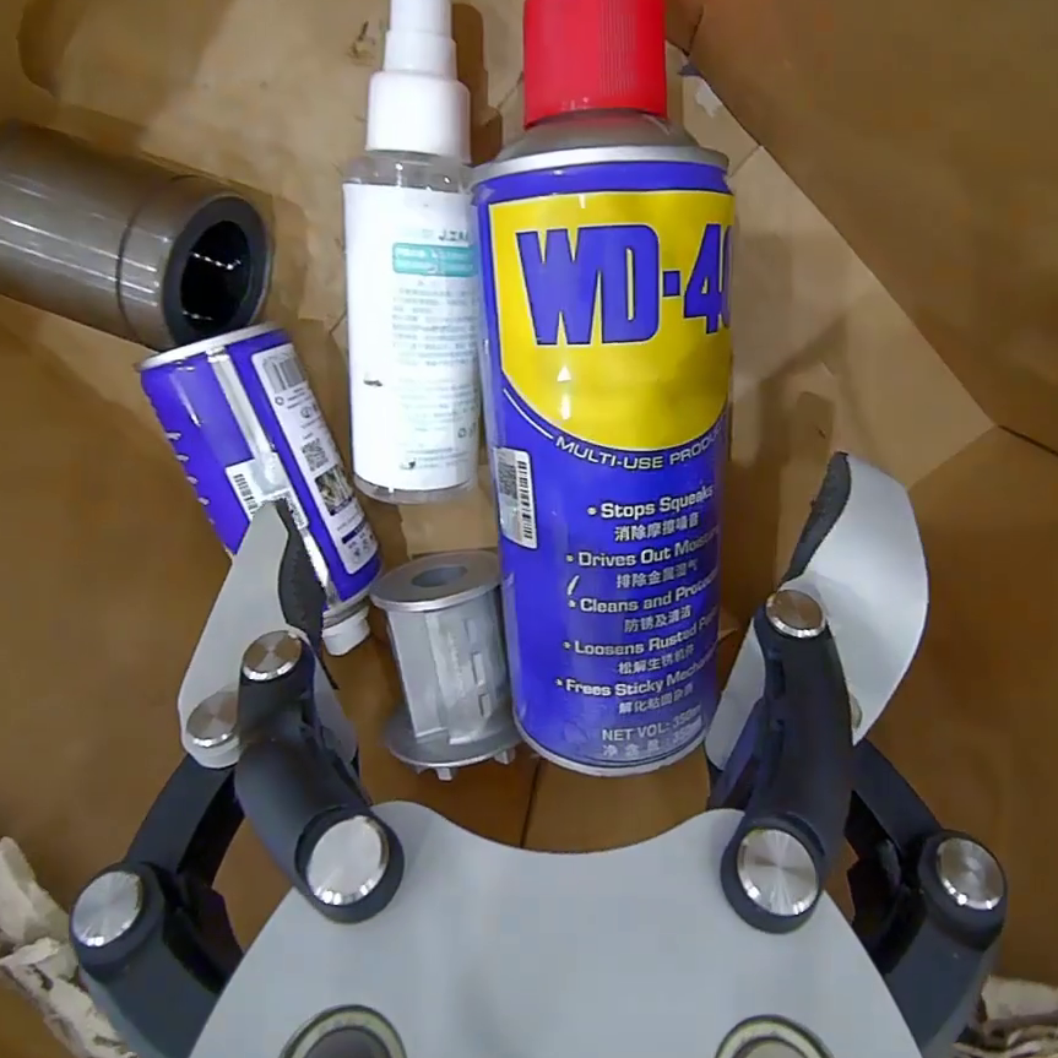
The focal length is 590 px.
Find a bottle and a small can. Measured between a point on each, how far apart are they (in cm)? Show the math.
Bottle: pixel (413, 296), depth ≈ 15.6 cm
Small can: pixel (233, 403), depth ≈ 16.9 cm
Difference across the image ≈ 6.0 cm
Depth difference = 16.9 − 15.6 = 1.3 cm
Distance = √(difference across the image² + depth difference²) = √(6.0² + 1.3²) = 6.1 cm
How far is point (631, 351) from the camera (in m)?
0.126
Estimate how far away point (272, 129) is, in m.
0.178
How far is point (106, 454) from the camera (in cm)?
20.8
